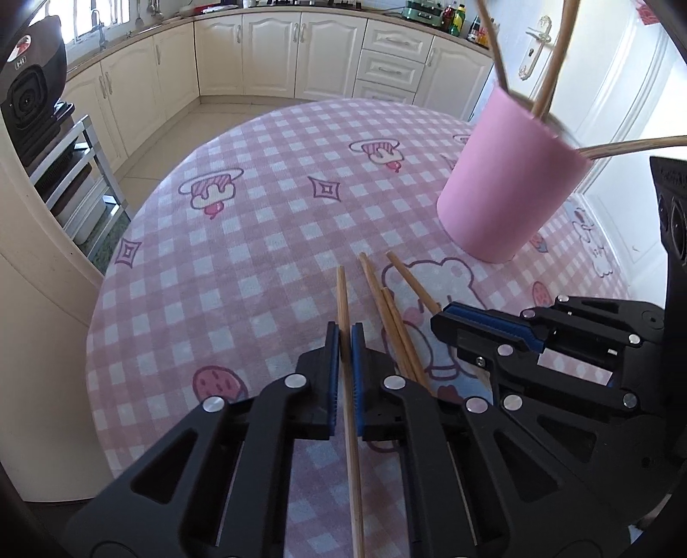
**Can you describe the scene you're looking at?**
I'm looking at a table with a checked cloth decorated with cartoon designs, in what appears to be a kitchen. Black gripper jaws hold a thin stick in front of me, with more sticks lying on the table and others standing in a pink cup. White cabinets line the far wall under a counter.

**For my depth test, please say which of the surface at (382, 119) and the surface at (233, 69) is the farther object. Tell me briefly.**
It would be the surface at (233, 69).

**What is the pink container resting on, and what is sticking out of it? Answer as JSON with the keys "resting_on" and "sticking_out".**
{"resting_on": "table covered with a checked cloth", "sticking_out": "thin sticks"}

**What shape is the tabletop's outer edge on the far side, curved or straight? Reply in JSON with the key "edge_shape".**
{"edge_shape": "curved"}

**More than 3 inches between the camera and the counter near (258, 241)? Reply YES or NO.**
YES

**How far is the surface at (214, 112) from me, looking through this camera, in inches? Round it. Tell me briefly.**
Its depth is about 60 inches.

